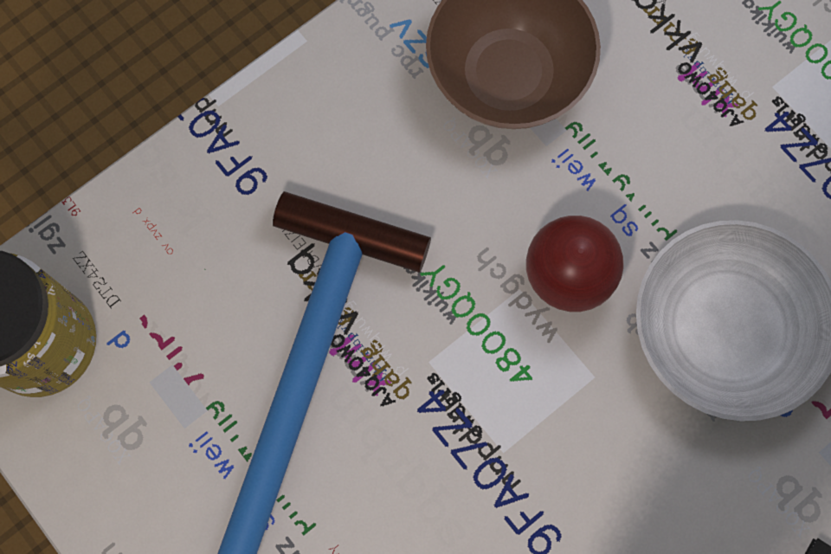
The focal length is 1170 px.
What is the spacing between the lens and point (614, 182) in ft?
2.803

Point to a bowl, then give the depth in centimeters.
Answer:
(513,58), 87.4 centimeters

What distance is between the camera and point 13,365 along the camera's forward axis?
723 millimetres

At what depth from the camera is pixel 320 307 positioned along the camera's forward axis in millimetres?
806

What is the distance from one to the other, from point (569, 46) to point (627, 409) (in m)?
0.269

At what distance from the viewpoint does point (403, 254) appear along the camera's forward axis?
2.679 feet

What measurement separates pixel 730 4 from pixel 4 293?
1.848 feet

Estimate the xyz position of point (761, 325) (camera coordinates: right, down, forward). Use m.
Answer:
(0.243, 0.034, 0.823)

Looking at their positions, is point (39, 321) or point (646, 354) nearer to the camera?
point (39, 321)

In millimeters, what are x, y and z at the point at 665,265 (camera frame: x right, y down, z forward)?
(175, -8, 818)

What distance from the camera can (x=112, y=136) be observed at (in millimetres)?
1626

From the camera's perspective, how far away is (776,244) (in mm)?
819

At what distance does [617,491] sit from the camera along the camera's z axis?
800 millimetres

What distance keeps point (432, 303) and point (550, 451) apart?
132mm

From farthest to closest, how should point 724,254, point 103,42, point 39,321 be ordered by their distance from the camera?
point 103,42
point 724,254
point 39,321

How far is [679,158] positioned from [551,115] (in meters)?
0.104

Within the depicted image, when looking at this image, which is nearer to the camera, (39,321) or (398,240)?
(39,321)

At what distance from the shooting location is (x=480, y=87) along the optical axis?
2.850 feet
